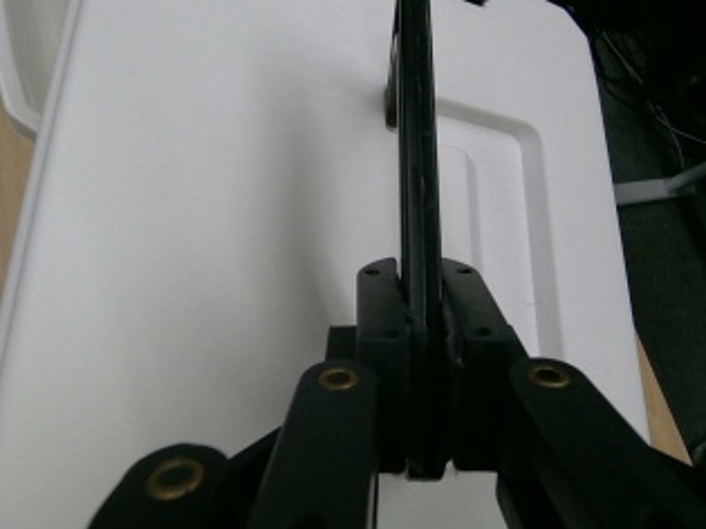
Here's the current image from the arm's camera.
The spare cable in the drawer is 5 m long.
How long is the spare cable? The spare cable is 5 m long.
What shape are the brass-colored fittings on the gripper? round rings
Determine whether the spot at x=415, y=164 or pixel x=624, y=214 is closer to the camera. the spot at x=415, y=164
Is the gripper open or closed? closed on a thin dark object
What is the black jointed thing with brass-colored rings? a robot gripper
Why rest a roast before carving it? Resting a roast helps it keep its juices when it is cut.
